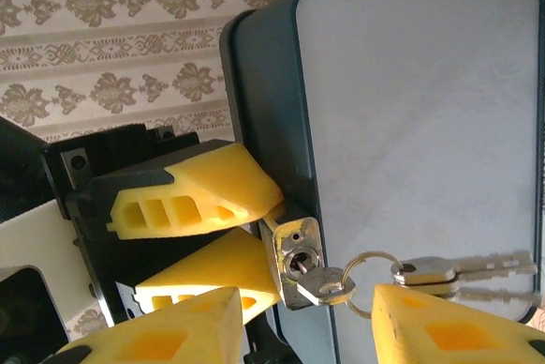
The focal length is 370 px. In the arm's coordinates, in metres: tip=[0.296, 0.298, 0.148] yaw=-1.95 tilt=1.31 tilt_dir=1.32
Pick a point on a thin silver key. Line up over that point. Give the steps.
Thin silver key: pixel (323, 282)
Where the gripper would land: right of the picture
Gap right in the picture ≈ -0.009 m
Gap up in the picture ≈ -0.006 m
Picture right, in the arm's axes = (cos(yaw), sin(yaw)) = (cos(-1.95), sin(-1.95)) = (-0.370, -0.929)
Picture up, in the arm's axes = (-sin(yaw), cos(yaw)) = (0.929, -0.370)
Move = gap right · picture right + gap up · picture up = -0.009 · (-0.370, -0.929) + (-0.006) · (0.929, -0.370) = (-0.002, 0.011) m
Target = tip + move = (0.296, 0.298) + (-0.002, 0.011) = (0.294, 0.309) m
Distance to move = √((-0.002)² + 0.011²) = 0.011 m
Already lined up (within 0.02 m)? 0.011 < 0.02, so yes
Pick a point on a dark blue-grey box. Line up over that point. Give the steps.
Dark blue-grey box: pixel (421, 106)
Where the gripper would land: right of the picture
Gap right in the picture ≈ -0.053 m
Gap up in the picture ≈ 0.024 m
Picture right, in the arm's axes = (cos(yaw), sin(yaw)) = (cos(-1.95), sin(-1.95)) = (-0.370, -0.929)
Picture up, in the arm's axes = (-sin(yaw), cos(yaw)) = (0.929, -0.370)
Move = gap right · picture right + gap up · picture up = -0.053 · (-0.370, -0.929) + 0.024 · (0.929, -0.370) = (0.042, 0.040) m
Target = tip + move = (0.296, 0.298) + (0.042, 0.040) = (0.338, 0.338) m
Distance to move = √(0.042² + 0.040²) = 0.058 m
Already lined up (within 0.02 m)? 0.058 ≥ 0.02, so no
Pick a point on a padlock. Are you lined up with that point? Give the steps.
Padlock: pixel (295, 251)
Where the gripper would land: right of the picture
Gap right in the picture ≈ -0.021 m
Gap up in the picture ≈ -0.003 m
Picture right, in the arm's axes = (cos(yaw), sin(yaw)) = (cos(-1.95), sin(-1.95)) = (-0.370, -0.929)
Picture up, in the arm's axes = (-sin(yaw), cos(yaw)) = (0.929, -0.370)
Move = gap right · picture right + gap up · picture up = -0.021 · (-0.370, -0.929) + (-0.003) · (0.929, -0.370) = (0.005, 0.021) m
Target = tip + move = (0.296, 0.298) + (0.005, 0.021) = (0.301, 0.319) m
Distance to move = √(0.005² + 0.021²) = 0.022 m
Lined up (within 0.02 m)? 0.022 ≥ 0.02, so no
